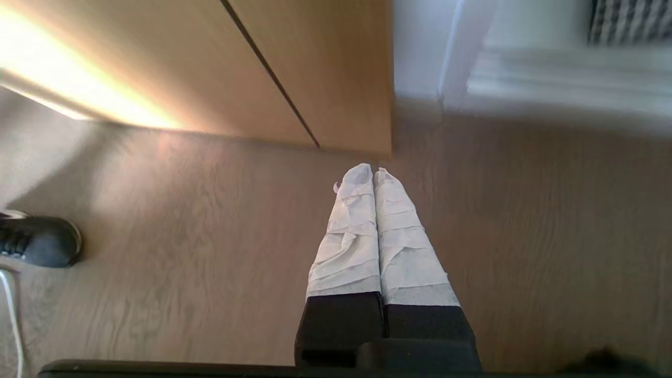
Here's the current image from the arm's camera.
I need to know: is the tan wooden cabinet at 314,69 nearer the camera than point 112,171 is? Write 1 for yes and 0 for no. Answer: 1
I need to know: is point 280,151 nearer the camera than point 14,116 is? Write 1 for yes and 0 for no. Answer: 1
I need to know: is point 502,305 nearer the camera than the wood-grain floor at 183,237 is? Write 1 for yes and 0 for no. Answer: 1
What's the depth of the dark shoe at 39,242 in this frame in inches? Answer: approximately 29.0 inches
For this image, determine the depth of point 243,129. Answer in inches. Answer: approximately 27.6 inches
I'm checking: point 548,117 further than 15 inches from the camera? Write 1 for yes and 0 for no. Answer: 1
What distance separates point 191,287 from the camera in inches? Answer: approximately 28.8 inches
